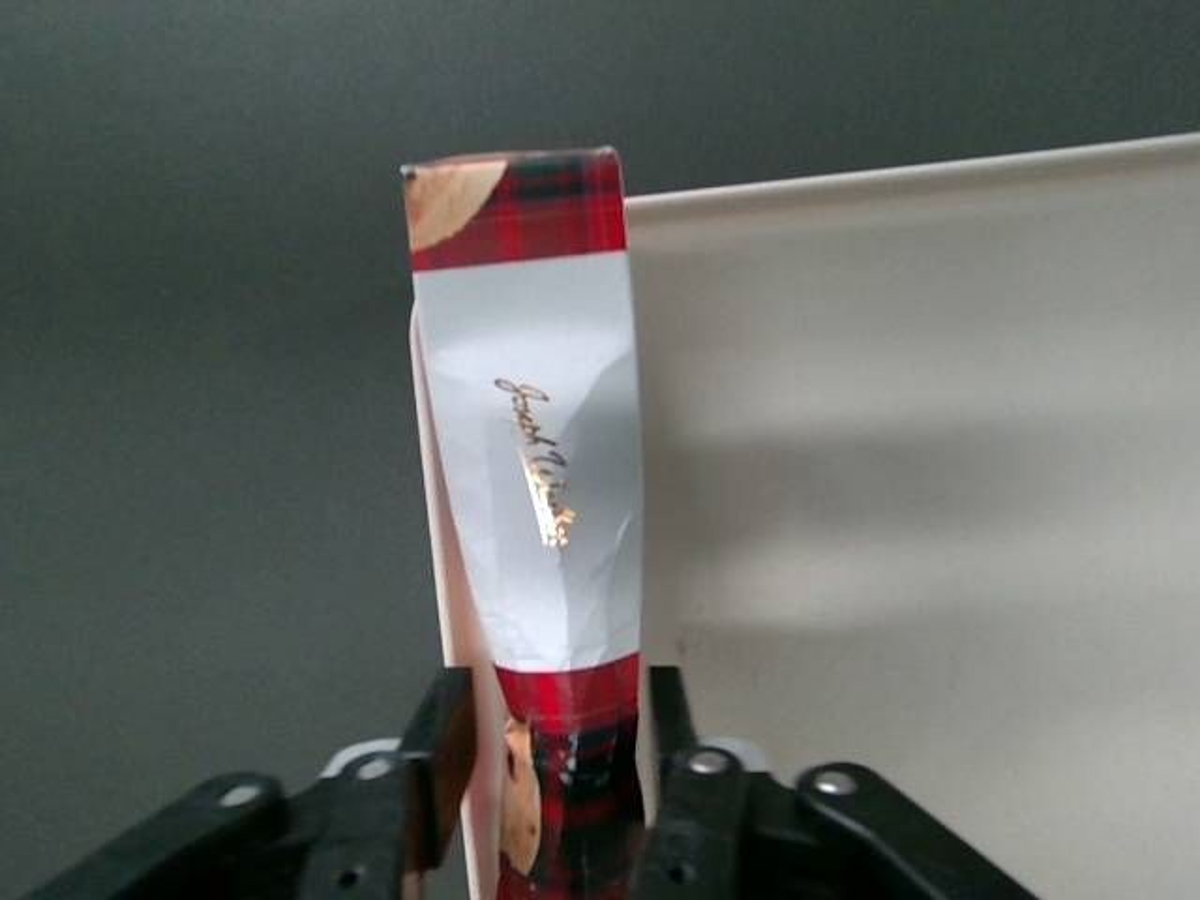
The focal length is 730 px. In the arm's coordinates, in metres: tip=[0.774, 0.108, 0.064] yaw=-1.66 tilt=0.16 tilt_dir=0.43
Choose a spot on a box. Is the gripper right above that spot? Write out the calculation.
Box: at (923, 375)
Where the gripper would land: (551, 692)
Error right in the picture ≈ 0.099 m
Error up in the picture ≈ 0.073 m
Picture right, in the arm's axes = (cos(yaw), sin(yaw)) = (cos(-1.66), sin(-1.66)) = (-0.089, -0.996)
Picture up, in the arm's axes = (-sin(yaw), cos(yaw)) = (0.996, -0.089)
Move = error right × picture right + error up × picture up = 0.099 × (-0.089, -0.996) + 0.073 × (0.996, -0.089) = (0.064, -0.105) m
Goal = tip + move = (0.774, 0.108) + (0.064, -0.105) = (0.838, 0.003) m
Length of the move = √(0.064² + (-0.105)²) = 0.123 m
Lined up (within 0.02 m)? 0.123 ≥ 0.02, so no
